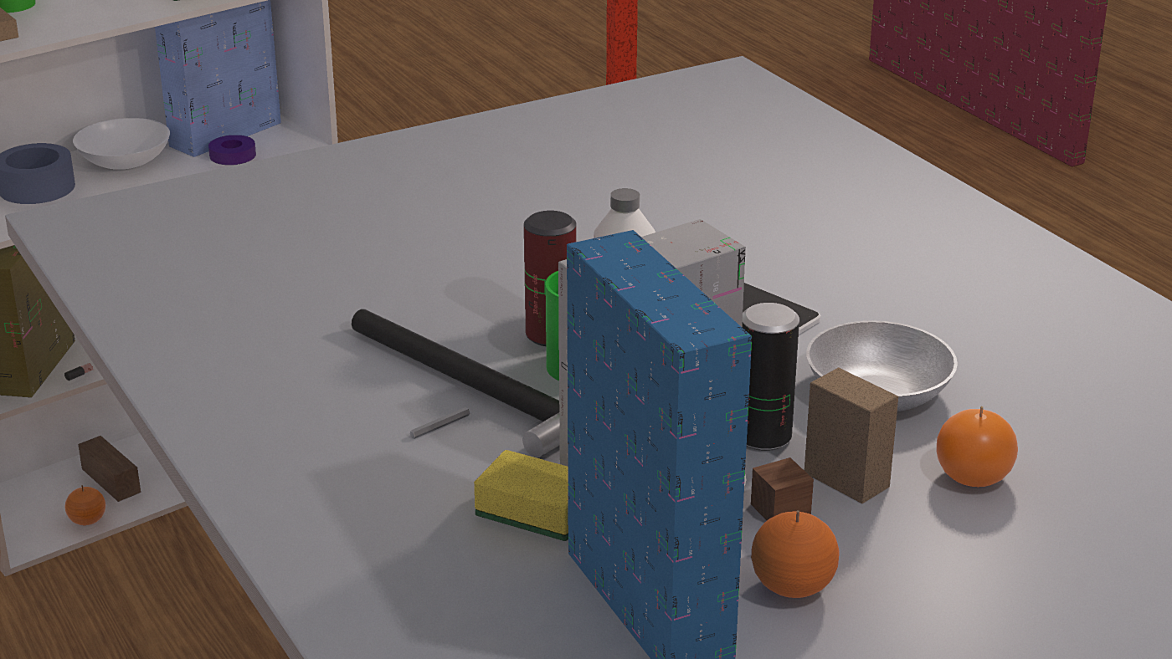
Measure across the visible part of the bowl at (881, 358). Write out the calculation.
Physical size ≈ 13.7 cm
Endpoints: (818, 333), (946, 385)
Apparent size = √((946 − 818)² + (385 − 333)²) = 138 px
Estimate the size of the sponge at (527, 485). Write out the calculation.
Physical size ≈ 6.7 cm
Endpoints: (516, 527), (535, 457)
Apparent size = √((535 − 516)² + (527 − 457)²) = 73 px
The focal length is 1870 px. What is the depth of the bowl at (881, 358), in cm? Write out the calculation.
Distance from the camera = focal length × physical size ÷ apparent size = 1870 × 13.7 ÷ 138 = 185.6 cm
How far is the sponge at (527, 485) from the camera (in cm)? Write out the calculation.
Distance from the camera = focal length × physical size ÷ apparent size = 1870 × 6.7 ÷ 73 = 171.6 cm
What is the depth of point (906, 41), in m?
4.492
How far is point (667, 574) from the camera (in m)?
1.424
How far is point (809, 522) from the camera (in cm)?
154.3
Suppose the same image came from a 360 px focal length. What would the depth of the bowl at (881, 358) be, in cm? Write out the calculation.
Distance from the camera = focal length × physical size ÷ apparent size = 360 × 13.7 ÷ 138 = 35.7 cm
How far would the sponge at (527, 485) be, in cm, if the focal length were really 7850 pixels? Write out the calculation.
Distance from the camera = focal length × physical size ÷ apparent size = 7850 × 6.7 ÷ 73 = 720.5 cm
